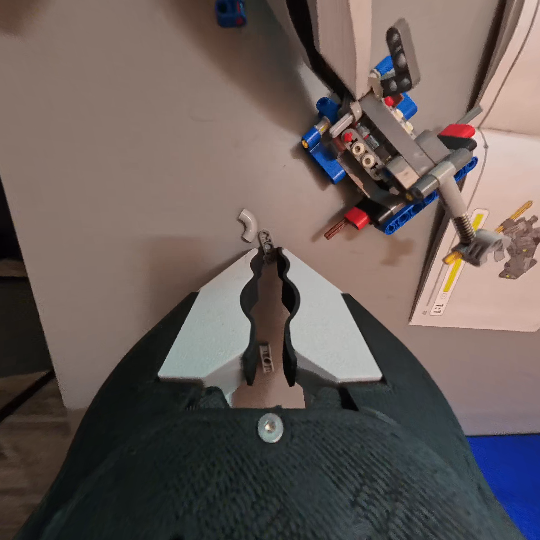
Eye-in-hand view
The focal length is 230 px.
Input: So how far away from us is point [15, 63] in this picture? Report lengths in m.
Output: Roughly 0.123 m.
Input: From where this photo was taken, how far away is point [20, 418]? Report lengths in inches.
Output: Roughly 43.2 in.
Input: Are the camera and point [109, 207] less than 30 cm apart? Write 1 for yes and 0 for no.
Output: 1
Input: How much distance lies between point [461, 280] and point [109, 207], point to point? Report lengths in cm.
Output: Roughly 24.4 cm.
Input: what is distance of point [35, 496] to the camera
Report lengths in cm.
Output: Roughly 122.7 cm.
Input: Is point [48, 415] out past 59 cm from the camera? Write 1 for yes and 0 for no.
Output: 1
